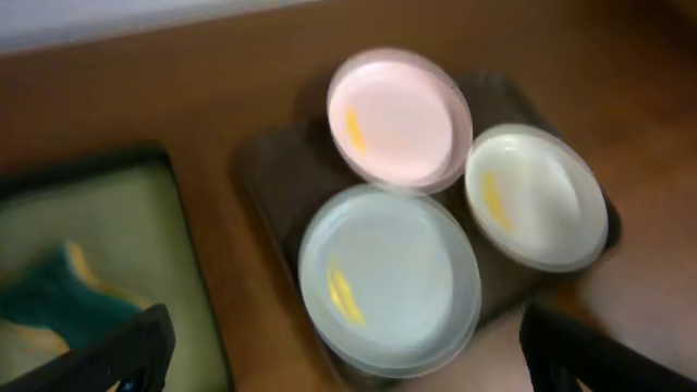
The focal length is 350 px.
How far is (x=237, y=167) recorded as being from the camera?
1.326 ft

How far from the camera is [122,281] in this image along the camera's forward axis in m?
0.328

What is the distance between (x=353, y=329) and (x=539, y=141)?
351mm

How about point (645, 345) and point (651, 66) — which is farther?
point (651, 66)

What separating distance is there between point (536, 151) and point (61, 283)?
543mm

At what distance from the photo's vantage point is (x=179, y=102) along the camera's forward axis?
43.1 centimetres

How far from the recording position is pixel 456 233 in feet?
1.296

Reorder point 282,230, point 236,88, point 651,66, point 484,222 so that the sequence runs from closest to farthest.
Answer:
point 282,230, point 484,222, point 236,88, point 651,66

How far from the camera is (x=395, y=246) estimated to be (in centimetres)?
39.1

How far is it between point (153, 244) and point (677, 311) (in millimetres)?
600

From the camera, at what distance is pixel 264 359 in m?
0.323

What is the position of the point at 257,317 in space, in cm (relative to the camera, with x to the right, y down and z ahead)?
(-8.8, 11.5, 33.8)

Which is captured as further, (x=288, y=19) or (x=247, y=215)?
(x=288, y=19)

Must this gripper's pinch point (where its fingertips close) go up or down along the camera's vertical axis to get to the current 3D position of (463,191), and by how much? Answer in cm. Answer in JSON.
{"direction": "up", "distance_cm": 4.1}

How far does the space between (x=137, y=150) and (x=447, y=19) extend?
20.26 inches

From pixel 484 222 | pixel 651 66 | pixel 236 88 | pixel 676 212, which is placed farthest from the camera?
pixel 651 66

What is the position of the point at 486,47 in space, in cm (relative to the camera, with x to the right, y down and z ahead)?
(22.4, -24.6, 57.8)

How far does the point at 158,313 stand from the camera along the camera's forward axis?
3.47 inches

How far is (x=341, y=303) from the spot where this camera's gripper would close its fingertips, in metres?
0.268

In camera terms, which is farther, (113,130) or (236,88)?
(236,88)

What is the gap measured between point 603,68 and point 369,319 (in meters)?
0.605

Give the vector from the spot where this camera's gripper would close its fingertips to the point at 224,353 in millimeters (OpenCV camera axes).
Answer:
(-111, 106, 220)

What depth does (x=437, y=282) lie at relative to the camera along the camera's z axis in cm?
38.1

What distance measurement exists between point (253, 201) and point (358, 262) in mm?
133

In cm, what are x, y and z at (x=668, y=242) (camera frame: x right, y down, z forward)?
(42.3, 6.0, 46.5)

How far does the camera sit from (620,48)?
64.5cm

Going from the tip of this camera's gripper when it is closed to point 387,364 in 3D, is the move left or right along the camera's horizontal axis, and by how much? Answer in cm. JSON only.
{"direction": "right", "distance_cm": 3.6}
